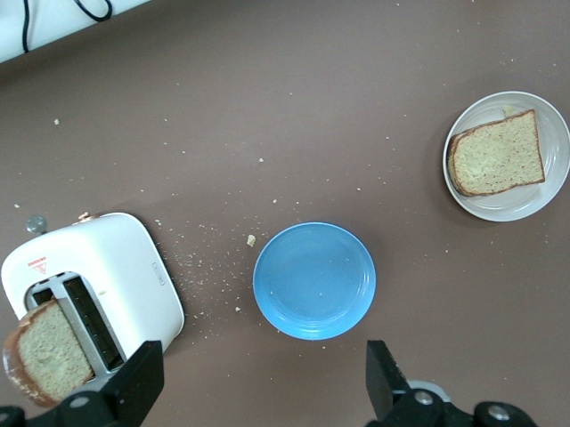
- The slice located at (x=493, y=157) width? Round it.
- 14 cm
